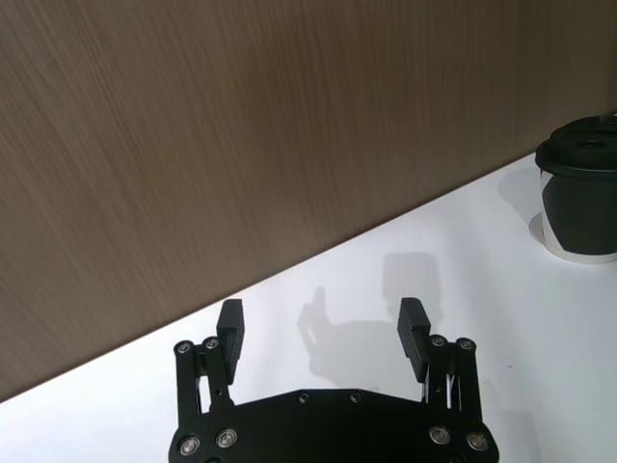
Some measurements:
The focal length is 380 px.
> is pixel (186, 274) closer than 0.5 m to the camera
Yep.
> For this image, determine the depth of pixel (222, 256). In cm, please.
37.1
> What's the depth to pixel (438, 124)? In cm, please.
44.2
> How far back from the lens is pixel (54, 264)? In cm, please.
30.2
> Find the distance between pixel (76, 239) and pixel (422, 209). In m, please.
0.368
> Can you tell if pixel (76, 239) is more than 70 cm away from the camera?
Nope.
